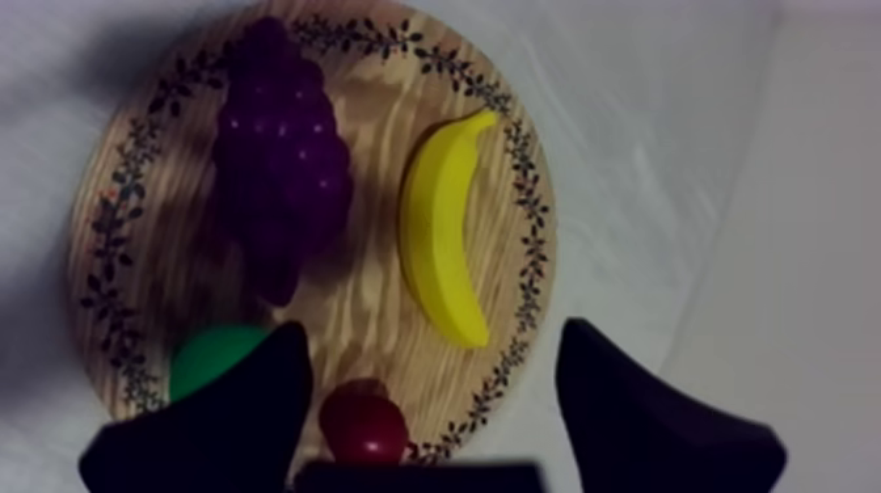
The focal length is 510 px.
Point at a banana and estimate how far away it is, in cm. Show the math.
Location: (447, 230)
Endpoints: (442, 335), (450, 121)
Apparent size = √((450 - 442)² + (335 - 121)²) = 214 px
True size ≈ 12.4 cm
Distance = focal length × true size / apparent size = 510 × 12.4 / 214 = 29.6 cm
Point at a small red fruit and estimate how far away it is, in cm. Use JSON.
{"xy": [363, 424], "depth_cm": 26.3}
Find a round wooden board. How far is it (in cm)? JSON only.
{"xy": [380, 308], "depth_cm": 29.6}
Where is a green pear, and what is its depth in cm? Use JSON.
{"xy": [215, 357], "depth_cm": 20.2}
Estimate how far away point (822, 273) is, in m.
0.45
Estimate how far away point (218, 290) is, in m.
0.24
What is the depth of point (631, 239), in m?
0.44
